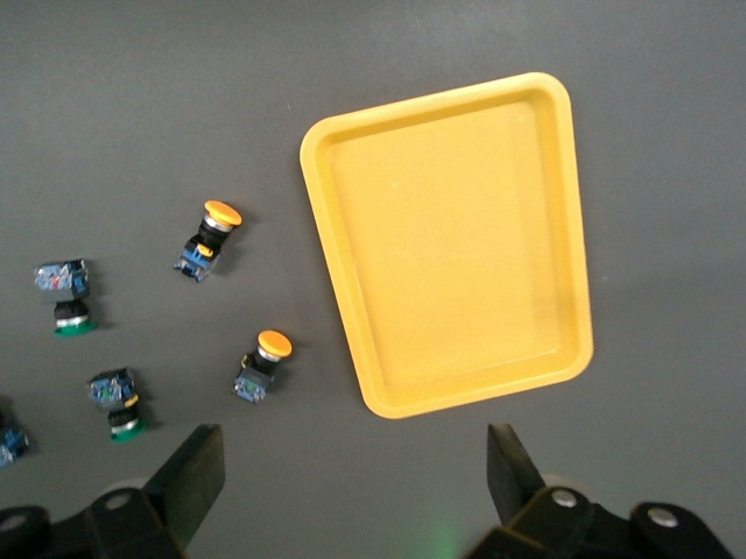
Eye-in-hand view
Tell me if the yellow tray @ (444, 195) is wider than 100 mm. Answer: yep
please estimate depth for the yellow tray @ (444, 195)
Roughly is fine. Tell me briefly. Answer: The yellow tray @ (444, 195) is at a depth of 19 in.
